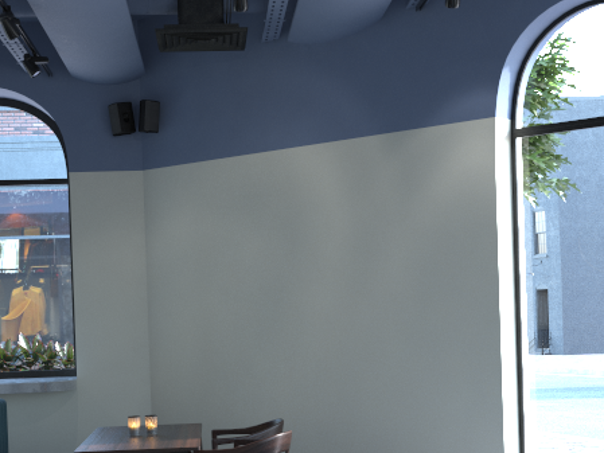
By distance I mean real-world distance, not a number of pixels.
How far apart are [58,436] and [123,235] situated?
1712 mm

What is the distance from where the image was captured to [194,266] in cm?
936

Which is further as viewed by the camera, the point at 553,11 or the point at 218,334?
the point at 218,334

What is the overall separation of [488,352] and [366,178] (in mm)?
1529

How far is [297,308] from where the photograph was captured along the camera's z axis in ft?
28.4

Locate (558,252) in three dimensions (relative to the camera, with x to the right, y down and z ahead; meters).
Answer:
(1.62, 0.16, 7.54)

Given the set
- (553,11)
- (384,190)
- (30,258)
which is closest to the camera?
(553,11)

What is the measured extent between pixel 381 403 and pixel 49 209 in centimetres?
366

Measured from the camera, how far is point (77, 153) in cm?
975

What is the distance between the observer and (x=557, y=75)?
24.9ft

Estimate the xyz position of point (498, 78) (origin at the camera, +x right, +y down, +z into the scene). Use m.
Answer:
(1.24, -0.93, 7.63)

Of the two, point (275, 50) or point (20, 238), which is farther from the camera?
point (20, 238)

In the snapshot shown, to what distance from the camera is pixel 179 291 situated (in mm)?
9467

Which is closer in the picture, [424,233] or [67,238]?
[424,233]

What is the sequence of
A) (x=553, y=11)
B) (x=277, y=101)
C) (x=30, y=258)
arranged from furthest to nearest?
1. (x=30, y=258)
2. (x=277, y=101)
3. (x=553, y=11)

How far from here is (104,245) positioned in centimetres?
972

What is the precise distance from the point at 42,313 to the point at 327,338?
2916mm

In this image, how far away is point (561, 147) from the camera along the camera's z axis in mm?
7557

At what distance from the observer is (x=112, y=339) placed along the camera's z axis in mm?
9662

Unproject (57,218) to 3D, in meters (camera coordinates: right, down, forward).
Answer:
(-2.09, -0.06, 10.19)

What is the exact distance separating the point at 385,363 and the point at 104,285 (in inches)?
107

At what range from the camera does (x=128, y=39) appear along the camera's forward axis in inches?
334

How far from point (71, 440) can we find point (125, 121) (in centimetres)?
261
